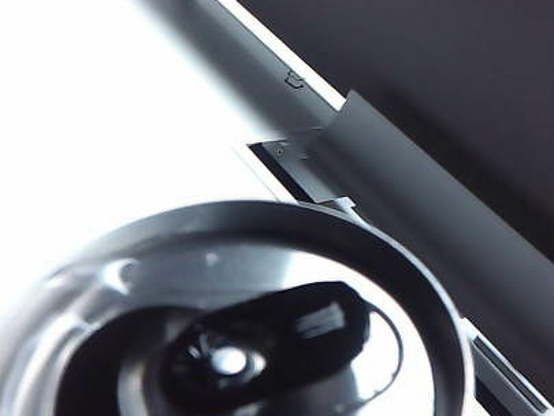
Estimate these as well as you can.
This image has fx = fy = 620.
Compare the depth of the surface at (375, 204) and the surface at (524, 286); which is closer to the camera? the surface at (524, 286)
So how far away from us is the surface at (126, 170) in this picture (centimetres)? 42.3 cm
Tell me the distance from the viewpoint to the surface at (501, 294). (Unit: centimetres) 44.2 cm
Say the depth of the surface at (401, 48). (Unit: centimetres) 50.8 cm
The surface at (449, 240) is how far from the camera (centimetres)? 46.7 cm
